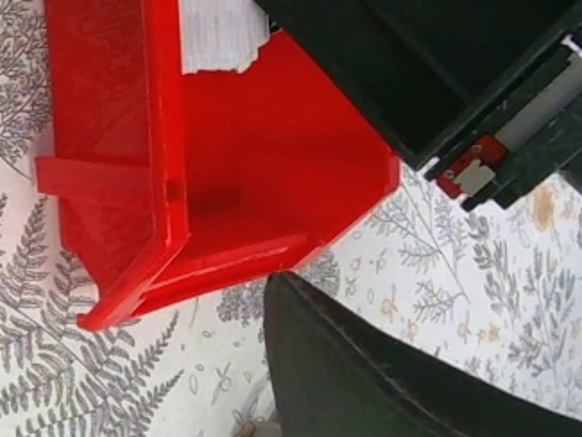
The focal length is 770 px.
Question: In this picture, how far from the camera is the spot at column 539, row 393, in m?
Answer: 0.629 m

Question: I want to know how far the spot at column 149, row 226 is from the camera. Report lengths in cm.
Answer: 24.5 cm

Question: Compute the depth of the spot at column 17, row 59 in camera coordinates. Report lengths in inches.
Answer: 10.5 in

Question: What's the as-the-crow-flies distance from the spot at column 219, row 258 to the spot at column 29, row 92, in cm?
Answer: 9.6 cm

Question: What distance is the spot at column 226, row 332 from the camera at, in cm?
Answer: 36.6 cm

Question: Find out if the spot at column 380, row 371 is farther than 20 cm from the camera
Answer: No

